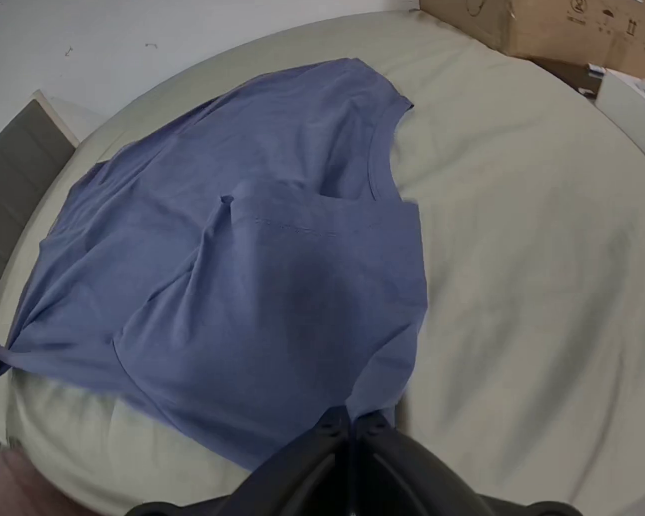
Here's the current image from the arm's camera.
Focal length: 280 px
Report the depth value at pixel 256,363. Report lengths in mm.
160 mm.
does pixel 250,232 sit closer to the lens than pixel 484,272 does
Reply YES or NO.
NO.
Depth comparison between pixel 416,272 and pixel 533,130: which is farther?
Pixel 533,130.
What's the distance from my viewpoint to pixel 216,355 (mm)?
169 mm.
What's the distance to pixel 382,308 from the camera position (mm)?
160 mm.
